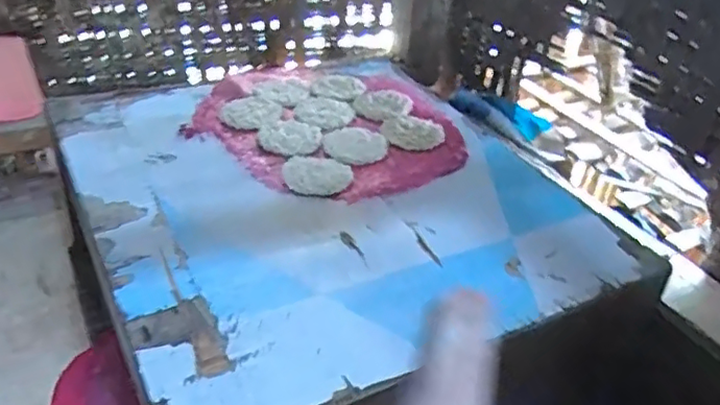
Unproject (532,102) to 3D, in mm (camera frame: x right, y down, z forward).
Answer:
(336, -194, 1212)

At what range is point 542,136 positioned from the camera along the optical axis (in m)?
1.123

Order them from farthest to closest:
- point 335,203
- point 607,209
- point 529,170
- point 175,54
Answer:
1. point 175,54
2. point 607,209
3. point 529,170
4. point 335,203

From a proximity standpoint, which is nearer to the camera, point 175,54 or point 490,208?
point 490,208

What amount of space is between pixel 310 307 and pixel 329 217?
13.8 centimetres

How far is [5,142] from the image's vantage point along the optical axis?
944 millimetres

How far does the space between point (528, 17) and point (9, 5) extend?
0.858 meters

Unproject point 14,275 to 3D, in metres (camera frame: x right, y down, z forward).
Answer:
(-0.560, 0.117, 1.009)

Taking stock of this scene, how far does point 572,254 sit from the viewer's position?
64.5 centimetres

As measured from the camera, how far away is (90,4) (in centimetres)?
101.9

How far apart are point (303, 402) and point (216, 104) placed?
19.66 inches

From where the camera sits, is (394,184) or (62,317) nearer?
(394,184)

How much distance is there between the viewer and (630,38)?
913mm

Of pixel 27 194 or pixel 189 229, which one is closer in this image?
pixel 189 229

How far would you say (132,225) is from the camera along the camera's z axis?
62.5cm

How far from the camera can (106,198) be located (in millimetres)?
674

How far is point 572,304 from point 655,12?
0.494m

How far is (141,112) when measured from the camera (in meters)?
0.833

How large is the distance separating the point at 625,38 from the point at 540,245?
448mm

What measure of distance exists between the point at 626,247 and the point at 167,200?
1.626ft

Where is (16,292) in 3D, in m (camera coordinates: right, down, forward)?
(-0.569, 0.149, 1.031)

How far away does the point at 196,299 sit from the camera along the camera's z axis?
548 mm

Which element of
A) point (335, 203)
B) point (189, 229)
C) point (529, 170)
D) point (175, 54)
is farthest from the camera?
point (175, 54)
